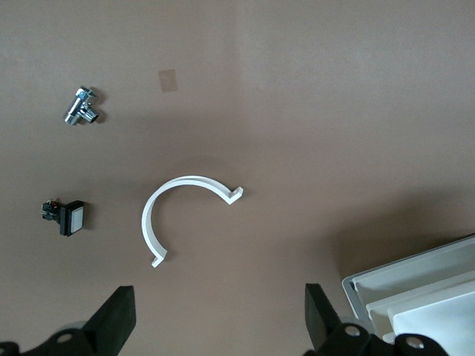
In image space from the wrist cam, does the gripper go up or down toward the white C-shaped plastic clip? Up.
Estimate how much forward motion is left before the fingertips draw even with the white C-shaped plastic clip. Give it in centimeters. 27.9 cm.
